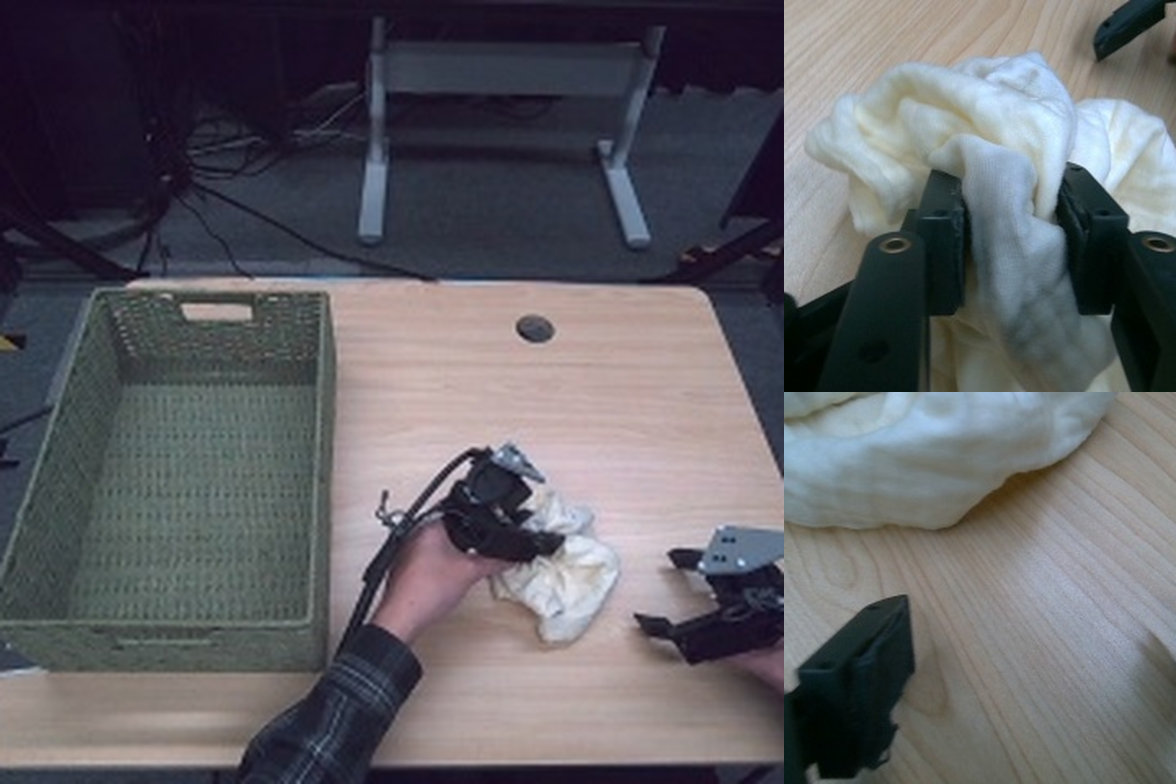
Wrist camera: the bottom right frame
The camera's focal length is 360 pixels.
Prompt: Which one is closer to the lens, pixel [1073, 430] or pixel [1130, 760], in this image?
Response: pixel [1130, 760]

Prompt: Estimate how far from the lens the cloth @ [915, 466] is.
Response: approx. 0.103 m

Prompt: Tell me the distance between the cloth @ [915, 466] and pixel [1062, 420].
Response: approx. 0.048 m

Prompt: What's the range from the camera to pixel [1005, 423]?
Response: approx. 0.099 m

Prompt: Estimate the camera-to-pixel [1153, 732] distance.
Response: approx. 0.091 m

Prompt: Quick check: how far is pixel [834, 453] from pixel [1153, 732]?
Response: approx. 0.114 m

